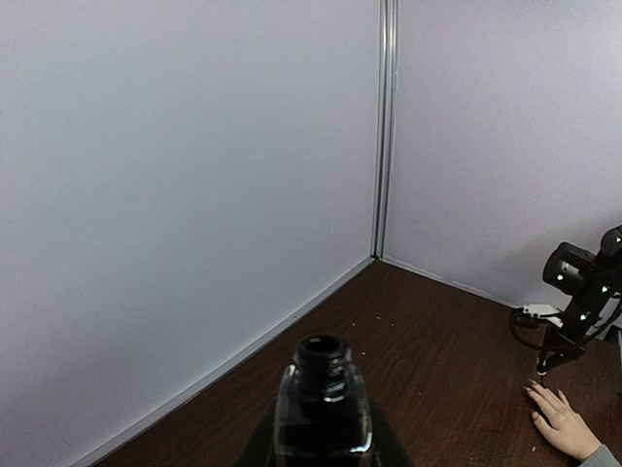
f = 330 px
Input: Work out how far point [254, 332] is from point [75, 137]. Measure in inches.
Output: Roughly 18.9 inches
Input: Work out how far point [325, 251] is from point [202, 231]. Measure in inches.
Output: Roughly 13.4 inches
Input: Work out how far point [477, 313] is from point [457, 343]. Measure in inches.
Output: Roughly 4.9 inches
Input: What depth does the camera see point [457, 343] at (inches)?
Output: Roughly 23.7 inches
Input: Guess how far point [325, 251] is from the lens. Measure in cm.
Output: Roughly 75.4 centimeters
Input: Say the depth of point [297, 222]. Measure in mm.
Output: Roughly 650 millimeters
